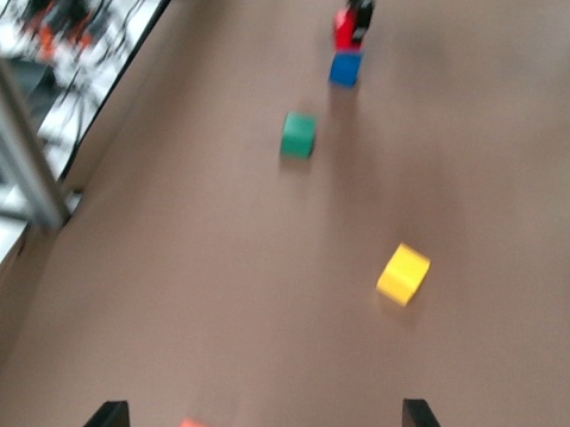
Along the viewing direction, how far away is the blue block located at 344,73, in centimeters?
87.9 cm.
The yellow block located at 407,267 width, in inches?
2.0 in.
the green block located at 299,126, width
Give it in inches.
1.9 in.
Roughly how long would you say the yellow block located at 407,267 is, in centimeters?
7.5 cm.
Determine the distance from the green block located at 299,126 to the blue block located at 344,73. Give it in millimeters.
206 mm.
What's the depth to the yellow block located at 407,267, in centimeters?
63.4 cm.
